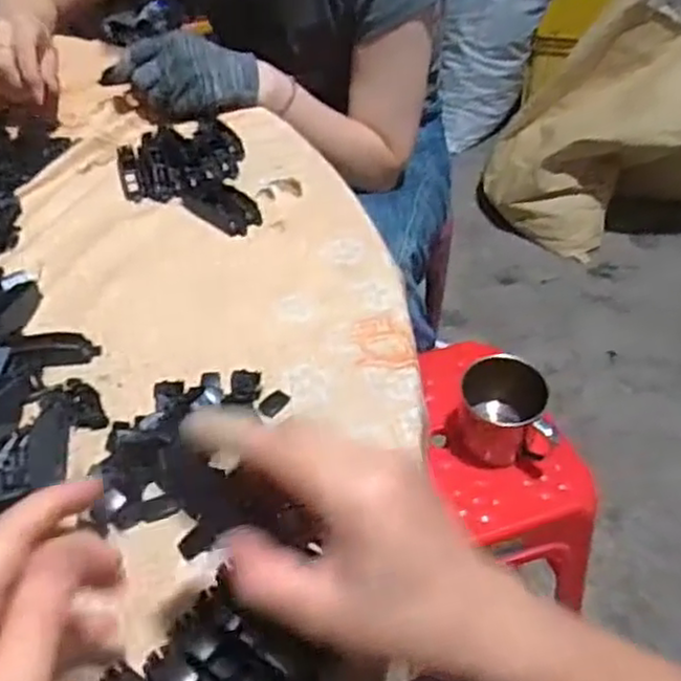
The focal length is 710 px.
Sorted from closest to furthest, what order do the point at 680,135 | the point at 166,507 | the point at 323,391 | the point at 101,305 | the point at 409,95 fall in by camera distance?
the point at 166,507
the point at 323,391
the point at 101,305
the point at 409,95
the point at 680,135

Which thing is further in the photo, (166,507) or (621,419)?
(621,419)

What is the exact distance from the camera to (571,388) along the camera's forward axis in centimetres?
139.7

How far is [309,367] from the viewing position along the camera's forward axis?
1.602ft

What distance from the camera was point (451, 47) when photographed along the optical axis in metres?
1.69

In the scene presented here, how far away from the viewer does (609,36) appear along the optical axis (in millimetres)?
1312

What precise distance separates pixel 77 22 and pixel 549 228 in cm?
106.3

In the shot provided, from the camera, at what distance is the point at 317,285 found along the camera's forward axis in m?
0.54

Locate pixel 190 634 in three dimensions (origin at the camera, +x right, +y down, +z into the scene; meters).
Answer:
(-0.075, 0.147, 0.353)

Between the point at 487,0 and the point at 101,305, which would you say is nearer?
the point at 101,305

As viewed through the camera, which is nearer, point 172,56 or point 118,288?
point 118,288

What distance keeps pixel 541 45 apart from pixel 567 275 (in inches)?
23.76

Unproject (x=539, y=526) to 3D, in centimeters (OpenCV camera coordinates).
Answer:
(22.1, 20.7, 78.4)

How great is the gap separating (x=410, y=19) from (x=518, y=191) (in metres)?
0.86

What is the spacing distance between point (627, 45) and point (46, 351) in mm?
1245

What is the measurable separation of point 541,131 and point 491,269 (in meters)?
0.34

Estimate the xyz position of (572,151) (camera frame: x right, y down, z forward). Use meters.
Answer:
(0.470, -0.383, 1.430)

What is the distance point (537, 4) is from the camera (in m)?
1.56

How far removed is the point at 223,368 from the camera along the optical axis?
0.48 meters

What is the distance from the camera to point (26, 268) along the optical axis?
1.805 feet

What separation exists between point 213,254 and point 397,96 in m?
0.34

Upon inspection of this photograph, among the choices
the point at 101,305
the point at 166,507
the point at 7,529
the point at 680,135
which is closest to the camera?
the point at 7,529

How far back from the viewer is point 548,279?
1.51 m
